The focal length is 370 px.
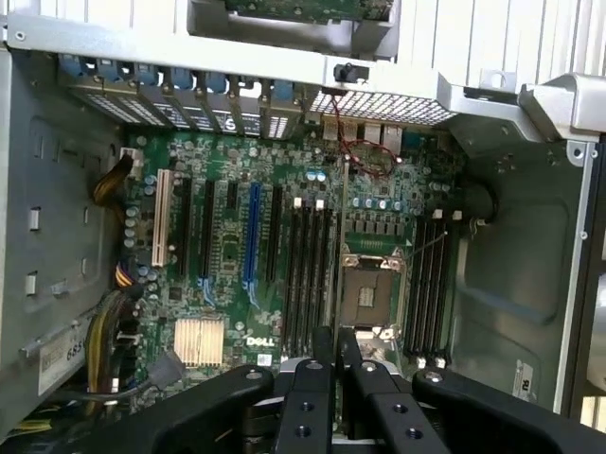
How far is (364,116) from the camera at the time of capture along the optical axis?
30.3 centimetres

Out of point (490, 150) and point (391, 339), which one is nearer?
point (490, 150)

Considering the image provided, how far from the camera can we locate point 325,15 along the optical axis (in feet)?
1.085

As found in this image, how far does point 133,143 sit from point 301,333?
0.234 metres

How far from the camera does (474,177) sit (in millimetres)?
353

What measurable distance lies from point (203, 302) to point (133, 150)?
0.149 m

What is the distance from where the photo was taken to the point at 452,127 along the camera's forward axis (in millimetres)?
294

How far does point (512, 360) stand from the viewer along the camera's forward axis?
291mm

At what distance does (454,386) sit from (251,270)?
0.854 feet

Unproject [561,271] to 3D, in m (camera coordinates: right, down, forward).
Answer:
(0.174, 0.027, 0.248)

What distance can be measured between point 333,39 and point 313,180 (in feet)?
0.463

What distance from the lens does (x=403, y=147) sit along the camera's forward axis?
36.0 cm

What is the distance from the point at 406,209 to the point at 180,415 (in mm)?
318

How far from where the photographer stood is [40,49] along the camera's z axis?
18.4cm

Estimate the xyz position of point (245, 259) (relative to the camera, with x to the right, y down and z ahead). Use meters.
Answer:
(-0.052, 0.026, 0.347)

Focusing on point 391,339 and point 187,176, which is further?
point 391,339

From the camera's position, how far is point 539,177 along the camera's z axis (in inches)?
10.68

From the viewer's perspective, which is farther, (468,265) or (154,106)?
(468,265)

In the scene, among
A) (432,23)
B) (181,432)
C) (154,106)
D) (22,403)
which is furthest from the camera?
(432,23)

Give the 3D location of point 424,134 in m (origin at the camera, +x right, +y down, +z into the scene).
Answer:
(0.118, -0.094, 0.359)

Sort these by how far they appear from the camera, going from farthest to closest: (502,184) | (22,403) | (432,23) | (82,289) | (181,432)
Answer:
(432,23), (502,184), (82,289), (22,403), (181,432)

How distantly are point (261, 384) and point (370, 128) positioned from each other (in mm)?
281

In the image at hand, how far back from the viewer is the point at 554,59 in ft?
1.304
